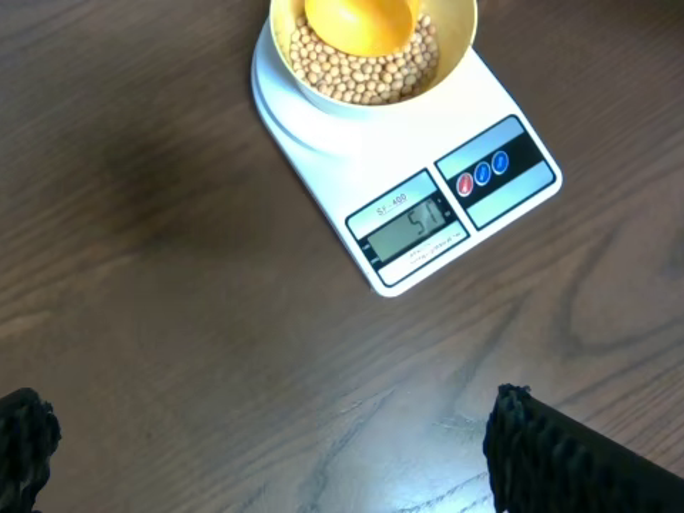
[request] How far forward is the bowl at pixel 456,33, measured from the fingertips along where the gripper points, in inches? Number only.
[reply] 9.5
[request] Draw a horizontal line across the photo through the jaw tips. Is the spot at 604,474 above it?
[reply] No.
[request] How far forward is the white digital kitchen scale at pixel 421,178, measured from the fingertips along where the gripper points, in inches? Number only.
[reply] 9.2
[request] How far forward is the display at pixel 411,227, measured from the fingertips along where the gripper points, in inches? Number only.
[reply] 8.6
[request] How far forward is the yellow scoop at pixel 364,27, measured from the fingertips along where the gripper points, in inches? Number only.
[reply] 9.8
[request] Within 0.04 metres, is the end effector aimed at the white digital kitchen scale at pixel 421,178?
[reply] No.
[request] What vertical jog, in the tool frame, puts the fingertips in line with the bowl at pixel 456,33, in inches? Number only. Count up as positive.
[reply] +2.8
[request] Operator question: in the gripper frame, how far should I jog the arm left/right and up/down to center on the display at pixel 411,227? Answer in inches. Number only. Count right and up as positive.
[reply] (+3.6, -1.8)
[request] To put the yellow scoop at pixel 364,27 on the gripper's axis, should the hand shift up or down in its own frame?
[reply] up
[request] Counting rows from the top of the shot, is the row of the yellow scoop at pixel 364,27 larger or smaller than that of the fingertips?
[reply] Smaller.
